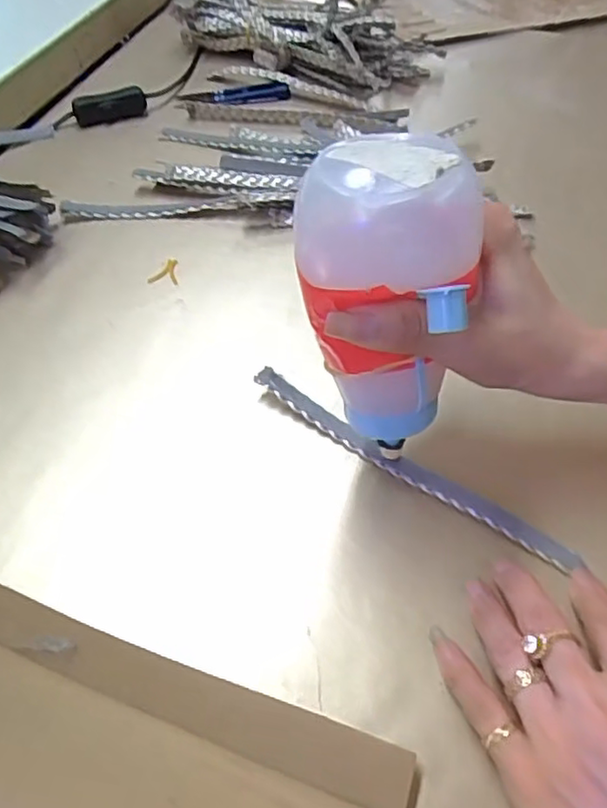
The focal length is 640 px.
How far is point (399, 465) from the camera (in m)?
0.33
